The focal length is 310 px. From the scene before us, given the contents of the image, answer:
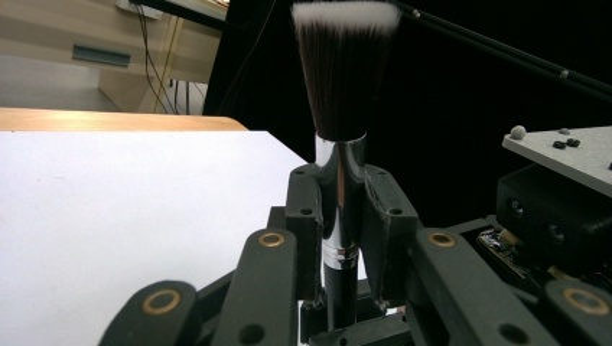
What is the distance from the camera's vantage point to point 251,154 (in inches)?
20.80

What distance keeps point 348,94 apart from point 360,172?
0.023m

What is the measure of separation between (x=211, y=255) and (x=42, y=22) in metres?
1.329

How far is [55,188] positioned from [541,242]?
0.373 m

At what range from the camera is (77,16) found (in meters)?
1.166

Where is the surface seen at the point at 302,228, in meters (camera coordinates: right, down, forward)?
(-0.001, 0.014, 0.077)

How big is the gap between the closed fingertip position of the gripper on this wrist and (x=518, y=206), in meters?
0.096

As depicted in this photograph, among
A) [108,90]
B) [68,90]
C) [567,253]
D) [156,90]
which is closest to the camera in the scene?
[567,253]

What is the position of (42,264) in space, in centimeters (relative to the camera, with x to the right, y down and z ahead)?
(-19.1, 6.6, 22.5)

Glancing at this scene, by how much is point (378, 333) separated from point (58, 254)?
0.815ft

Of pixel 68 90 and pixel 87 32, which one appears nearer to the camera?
pixel 87 32

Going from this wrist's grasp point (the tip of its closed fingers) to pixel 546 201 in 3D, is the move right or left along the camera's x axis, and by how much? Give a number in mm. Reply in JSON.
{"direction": "right", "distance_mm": 93}

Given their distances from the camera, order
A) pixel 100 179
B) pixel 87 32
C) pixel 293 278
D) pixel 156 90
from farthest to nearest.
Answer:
pixel 156 90
pixel 87 32
pixel 100 179
pixel 293 278

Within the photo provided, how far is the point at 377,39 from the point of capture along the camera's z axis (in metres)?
0.067

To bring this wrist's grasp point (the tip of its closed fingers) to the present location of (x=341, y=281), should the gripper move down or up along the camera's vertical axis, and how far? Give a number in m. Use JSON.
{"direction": "down", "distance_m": 0.027}

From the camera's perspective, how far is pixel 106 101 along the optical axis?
1780mm

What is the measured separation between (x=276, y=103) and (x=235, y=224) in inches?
45.38

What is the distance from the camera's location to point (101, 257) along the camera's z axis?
25.0 cm

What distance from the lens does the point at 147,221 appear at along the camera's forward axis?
304 mm

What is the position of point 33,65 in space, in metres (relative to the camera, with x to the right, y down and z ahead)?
(-1.555, -0.616, 1.775)

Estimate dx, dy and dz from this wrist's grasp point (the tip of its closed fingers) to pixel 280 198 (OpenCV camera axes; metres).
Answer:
(-0.046, 0.028, 0.334)

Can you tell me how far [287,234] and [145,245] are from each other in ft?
0.829

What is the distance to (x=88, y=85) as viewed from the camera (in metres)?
1.849

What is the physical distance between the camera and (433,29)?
0.967 metres

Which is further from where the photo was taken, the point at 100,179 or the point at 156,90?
the point at 156,90

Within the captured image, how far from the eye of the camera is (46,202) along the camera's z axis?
0.896 feet

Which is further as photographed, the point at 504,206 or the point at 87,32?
the point at 87,32
